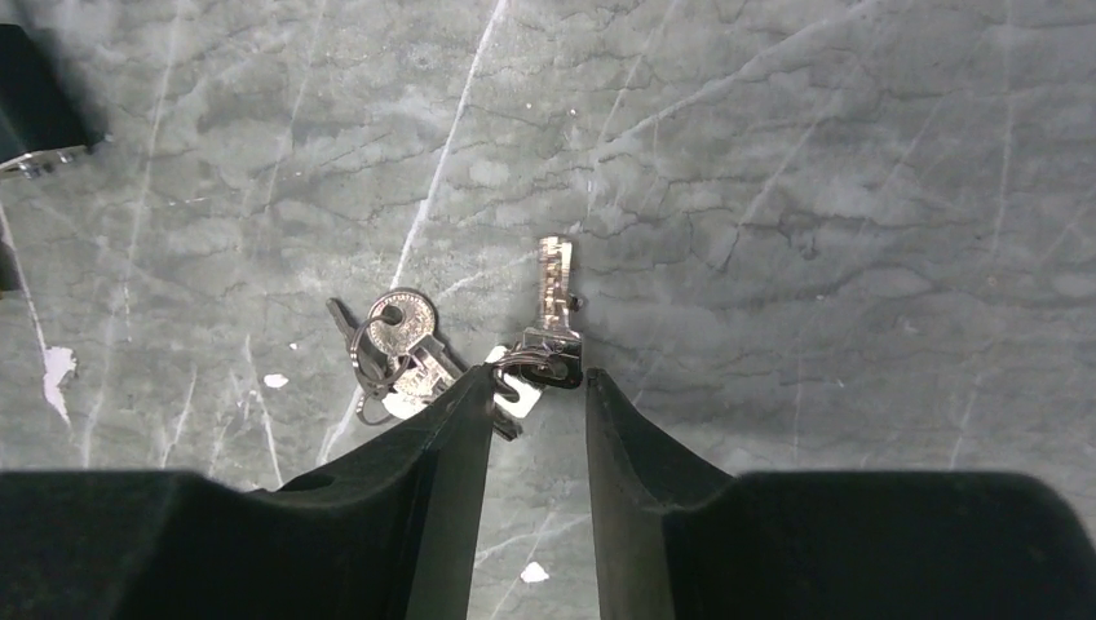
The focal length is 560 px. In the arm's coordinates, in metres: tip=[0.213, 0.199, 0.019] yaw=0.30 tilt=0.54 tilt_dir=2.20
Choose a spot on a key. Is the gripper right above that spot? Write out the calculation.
Key: pixel (549, 336)
Going straight down, the gripper lands at: (541, 367)
Error right in the picture ≈ 0.002 m
Error up in the picture ≈ 0.009 m
Picture right, in the arm's axes = (cos(yaw), sin(yaw)) = (cos(0.30), sin(0.30)) = (0.955, 0.296)
Picture up, in the arm's axes = (-sin(yaw), cos(yaw)) = (-0.296, 0.955)
Move = error right × picture right + error up × picture up = 0.002 × (0.955, 0.296) + 0.009 × (-0.296, 0.955) = (-0.001, 0.009) m
Target = tip + move = (0.213, 0.199) + (-0.001, 0.009) = (0.212, 0.208) m
Length of the move = √((-0.001)² + 0.009²) = 0.009 m
Lined up (within 0.02 m)? 0.009 < 0.02, so yes
